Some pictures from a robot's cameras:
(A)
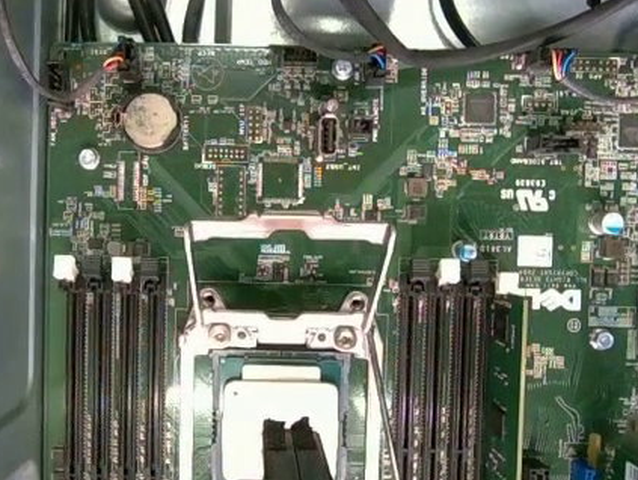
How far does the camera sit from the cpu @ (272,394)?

220 mm

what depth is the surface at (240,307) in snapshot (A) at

228 mm

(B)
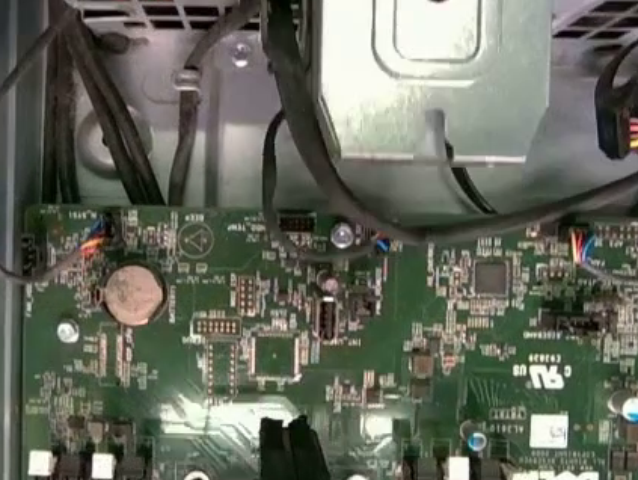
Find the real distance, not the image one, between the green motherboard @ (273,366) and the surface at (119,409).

57 mm

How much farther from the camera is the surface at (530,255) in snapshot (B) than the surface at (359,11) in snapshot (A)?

38 mm

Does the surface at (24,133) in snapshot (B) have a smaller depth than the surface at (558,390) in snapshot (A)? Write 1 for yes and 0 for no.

1

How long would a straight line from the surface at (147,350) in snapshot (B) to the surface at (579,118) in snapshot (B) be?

181 mm

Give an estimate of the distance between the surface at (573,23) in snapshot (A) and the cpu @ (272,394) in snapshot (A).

172 mm

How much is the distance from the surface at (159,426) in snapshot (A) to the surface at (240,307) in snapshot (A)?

56 mm

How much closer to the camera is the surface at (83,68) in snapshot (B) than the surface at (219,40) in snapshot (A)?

32 mm

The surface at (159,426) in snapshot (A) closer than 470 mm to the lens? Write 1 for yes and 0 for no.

1

